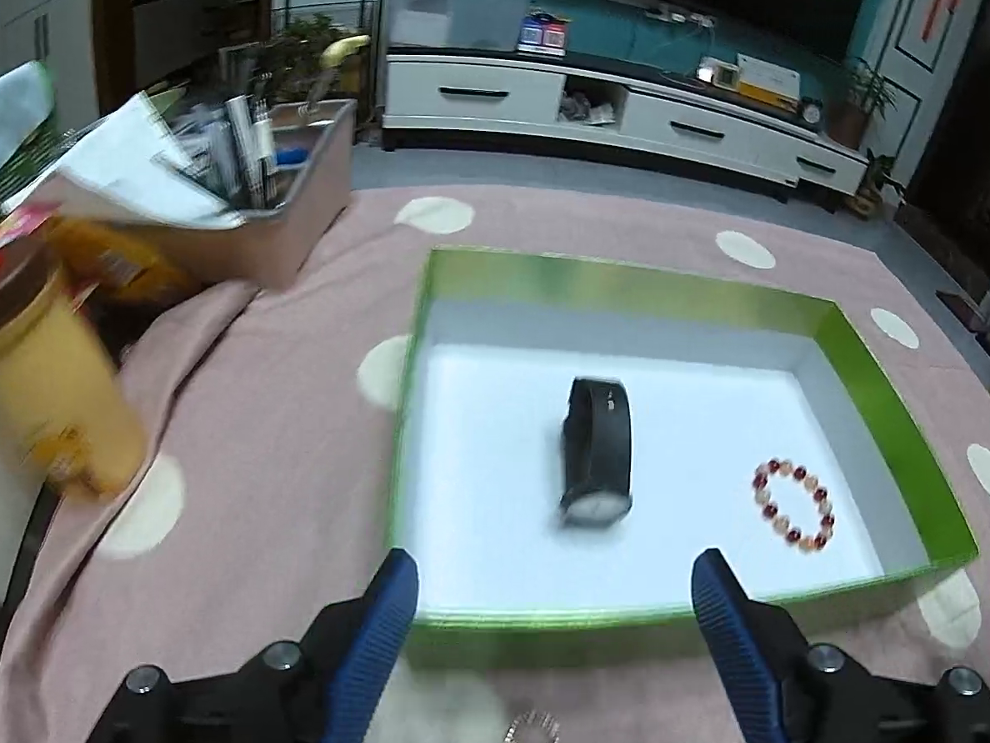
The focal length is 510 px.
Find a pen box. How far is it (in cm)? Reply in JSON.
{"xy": [278, 171], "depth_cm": 31.0}
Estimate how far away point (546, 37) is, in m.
1.42
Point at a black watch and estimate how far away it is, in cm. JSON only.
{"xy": [599, 450], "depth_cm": 22.6}
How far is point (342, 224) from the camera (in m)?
0.40
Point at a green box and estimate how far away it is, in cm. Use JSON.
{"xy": [662, 621], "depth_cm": 15.4}
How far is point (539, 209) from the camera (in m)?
0.47
